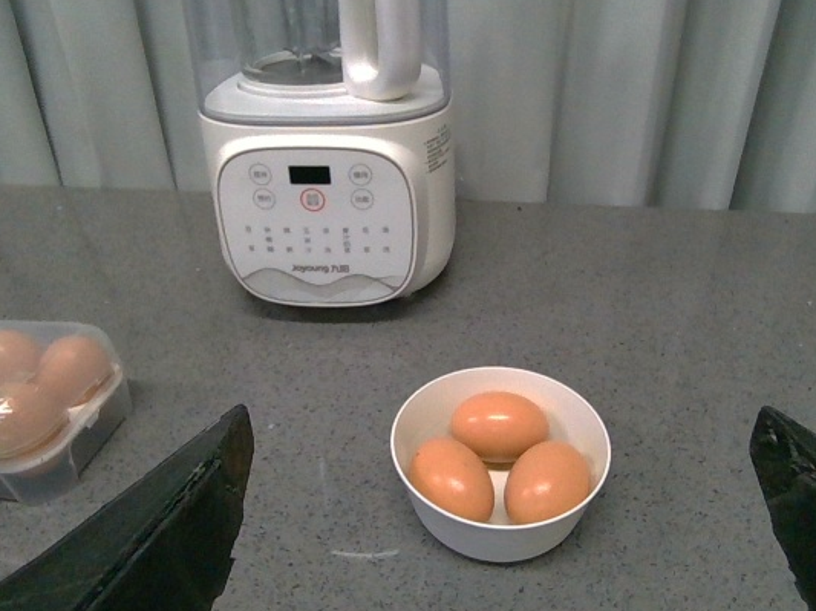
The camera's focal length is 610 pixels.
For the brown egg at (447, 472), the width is 0.03 meters.
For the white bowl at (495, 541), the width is 0.12 meters.
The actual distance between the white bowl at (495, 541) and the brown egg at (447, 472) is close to 0.04 meters.
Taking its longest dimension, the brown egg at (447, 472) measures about 0.05 meters.
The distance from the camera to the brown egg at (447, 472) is 0.32 meters.
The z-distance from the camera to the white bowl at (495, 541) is 0.30 meters.
